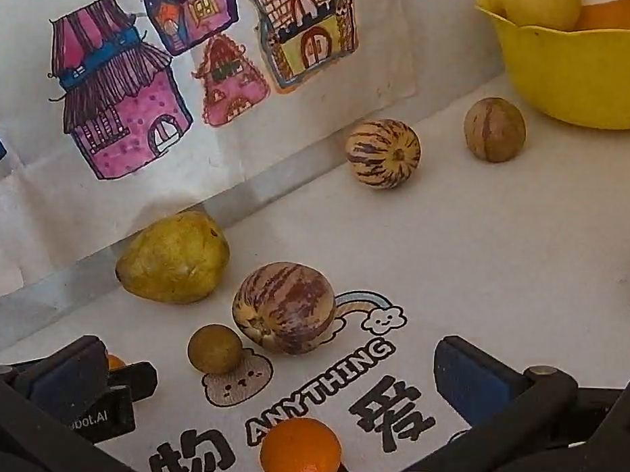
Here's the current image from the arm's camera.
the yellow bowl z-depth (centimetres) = 29.5
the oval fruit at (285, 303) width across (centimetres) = 5.1
